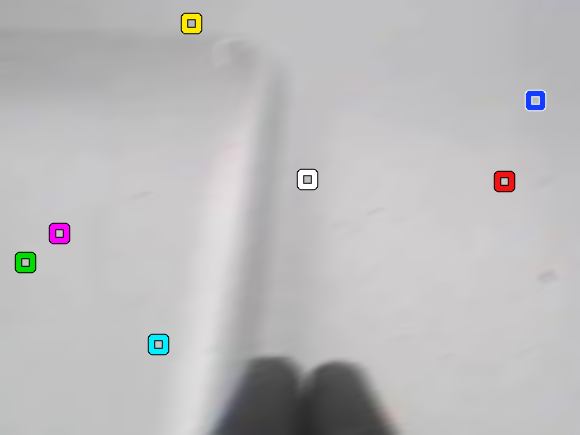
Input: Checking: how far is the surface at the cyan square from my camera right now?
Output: The camera is 33.2 centimeters from the surface at the cyan square.
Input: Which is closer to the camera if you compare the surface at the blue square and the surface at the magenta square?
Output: The surface at the magenta square is closest.
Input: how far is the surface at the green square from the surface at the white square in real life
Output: Approximately 11.1 centimeters.
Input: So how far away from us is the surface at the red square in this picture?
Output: Roughly 39.6 centimeters from the viewpoint.
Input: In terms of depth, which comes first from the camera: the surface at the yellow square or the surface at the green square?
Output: The surface at the green square is closest.
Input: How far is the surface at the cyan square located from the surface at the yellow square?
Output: About 22.3 centimeters.
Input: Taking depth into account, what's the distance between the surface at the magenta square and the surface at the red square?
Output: approx 17.0 centimeters
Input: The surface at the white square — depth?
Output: It's about 40.1 centimeters away.
